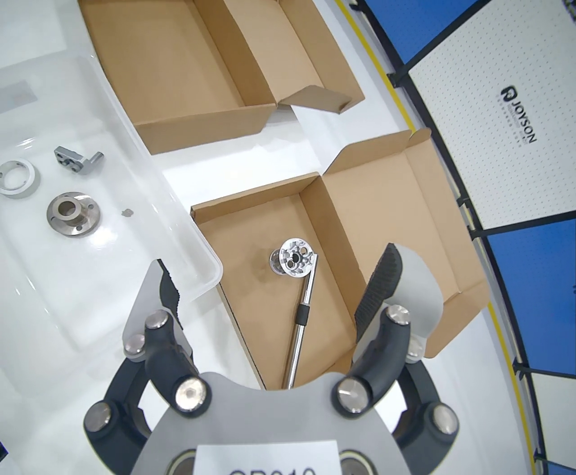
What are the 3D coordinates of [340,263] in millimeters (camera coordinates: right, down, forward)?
(101, 51, 376)

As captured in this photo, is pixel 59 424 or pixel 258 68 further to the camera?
pixel 258 68

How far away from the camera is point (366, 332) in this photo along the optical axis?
3.22 inches

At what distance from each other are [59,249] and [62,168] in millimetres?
104

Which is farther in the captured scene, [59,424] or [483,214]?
[483,214]

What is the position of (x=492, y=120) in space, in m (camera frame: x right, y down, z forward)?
(1.369, -0.746, 1.287)

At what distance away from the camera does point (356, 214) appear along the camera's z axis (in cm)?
35.9

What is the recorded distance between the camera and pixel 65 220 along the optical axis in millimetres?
240

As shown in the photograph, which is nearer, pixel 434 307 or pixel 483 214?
pixel 434 307

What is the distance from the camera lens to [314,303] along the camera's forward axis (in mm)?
371

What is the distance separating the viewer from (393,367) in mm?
62

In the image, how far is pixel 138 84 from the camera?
0.312 meters

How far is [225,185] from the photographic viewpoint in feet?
1.148

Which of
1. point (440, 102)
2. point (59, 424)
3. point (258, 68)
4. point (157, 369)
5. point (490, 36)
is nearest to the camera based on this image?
point (157, 369)

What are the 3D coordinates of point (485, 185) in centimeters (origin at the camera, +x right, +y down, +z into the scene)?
(146.3, -35.3, 146.3)

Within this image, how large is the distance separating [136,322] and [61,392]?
0.271 metres

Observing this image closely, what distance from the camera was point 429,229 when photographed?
40.0 centimetres

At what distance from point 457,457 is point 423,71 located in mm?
2525

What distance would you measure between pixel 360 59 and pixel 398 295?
2.019 m

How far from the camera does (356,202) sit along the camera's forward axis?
0.362m

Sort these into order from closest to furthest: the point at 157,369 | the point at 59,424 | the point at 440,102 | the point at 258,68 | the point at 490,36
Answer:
the point at 157,369
the point at 59,424
the point at 258,68
the point at 490,36
the point at 440,102

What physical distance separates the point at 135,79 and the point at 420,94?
1907mm

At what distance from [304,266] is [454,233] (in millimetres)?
305
